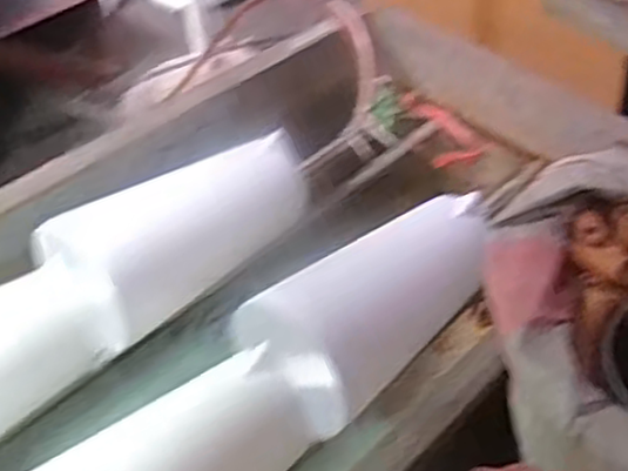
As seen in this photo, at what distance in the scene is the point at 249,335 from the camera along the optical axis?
696 millimetres

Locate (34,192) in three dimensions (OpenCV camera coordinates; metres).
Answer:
(-0.256, -0.044, 0.848)

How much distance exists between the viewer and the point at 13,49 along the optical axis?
1.628 m

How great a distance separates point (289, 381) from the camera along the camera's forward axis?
0.674m

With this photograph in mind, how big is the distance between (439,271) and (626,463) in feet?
0.852

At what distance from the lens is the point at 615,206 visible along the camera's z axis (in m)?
0.682

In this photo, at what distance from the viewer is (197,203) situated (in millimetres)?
793

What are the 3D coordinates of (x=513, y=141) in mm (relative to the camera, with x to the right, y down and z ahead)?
(240, -112, 978)

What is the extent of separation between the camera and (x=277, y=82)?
0.931 m

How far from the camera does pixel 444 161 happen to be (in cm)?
99.4

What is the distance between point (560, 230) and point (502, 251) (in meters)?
0.058

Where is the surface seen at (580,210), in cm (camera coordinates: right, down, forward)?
(22.3, -2.0, 68.0)

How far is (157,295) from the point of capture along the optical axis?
756 mm

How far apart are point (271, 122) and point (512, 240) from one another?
361 mm

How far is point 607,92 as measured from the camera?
3.654 feet
